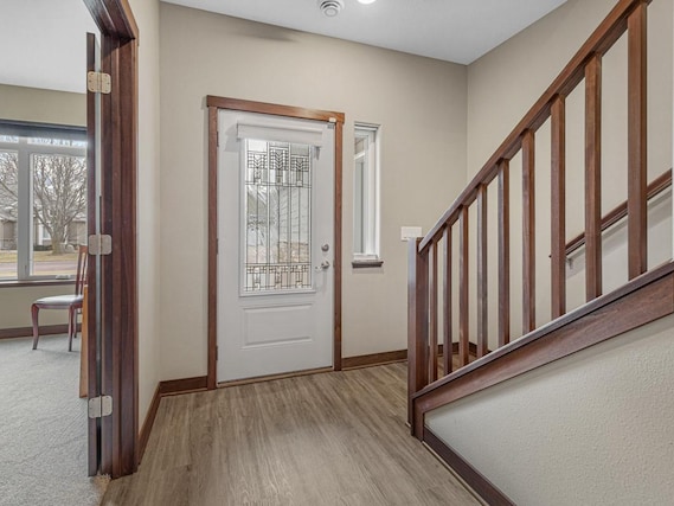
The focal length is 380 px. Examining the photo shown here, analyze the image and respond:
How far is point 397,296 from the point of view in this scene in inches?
137

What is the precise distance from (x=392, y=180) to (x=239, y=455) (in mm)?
2431

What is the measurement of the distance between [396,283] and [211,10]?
2599 millimetres

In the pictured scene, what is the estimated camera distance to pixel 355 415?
8.11 ft

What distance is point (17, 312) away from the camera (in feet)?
13.2

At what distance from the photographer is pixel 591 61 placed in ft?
4.22

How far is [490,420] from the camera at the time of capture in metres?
1.66

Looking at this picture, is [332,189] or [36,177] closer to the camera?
[332,189]

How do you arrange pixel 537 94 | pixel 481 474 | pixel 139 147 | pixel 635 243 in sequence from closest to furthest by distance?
pixel 635 243 < pixel 481 474 < pixel 139 147 < pixel 537 94

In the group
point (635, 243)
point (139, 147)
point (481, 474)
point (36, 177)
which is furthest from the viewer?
point (36, 177)

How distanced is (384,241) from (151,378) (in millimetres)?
2077

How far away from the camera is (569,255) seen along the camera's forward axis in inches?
104

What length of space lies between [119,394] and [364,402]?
1.52 meters

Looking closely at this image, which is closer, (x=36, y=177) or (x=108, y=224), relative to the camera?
(x=108, y=224)

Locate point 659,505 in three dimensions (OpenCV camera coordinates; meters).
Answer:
(0.91, 0.71, 1.07)

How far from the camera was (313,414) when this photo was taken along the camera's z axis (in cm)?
249

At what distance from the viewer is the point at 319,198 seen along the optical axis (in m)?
3.16

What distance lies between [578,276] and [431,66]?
2246mm

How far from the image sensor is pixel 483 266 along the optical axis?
182 centimetres

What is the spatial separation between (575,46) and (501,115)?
0.73 meters

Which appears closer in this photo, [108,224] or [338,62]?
[108,224]

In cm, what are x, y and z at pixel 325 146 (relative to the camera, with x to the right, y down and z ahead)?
(-10, -88, 317)

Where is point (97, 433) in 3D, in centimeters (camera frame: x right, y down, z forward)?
(-114, 86, 184)
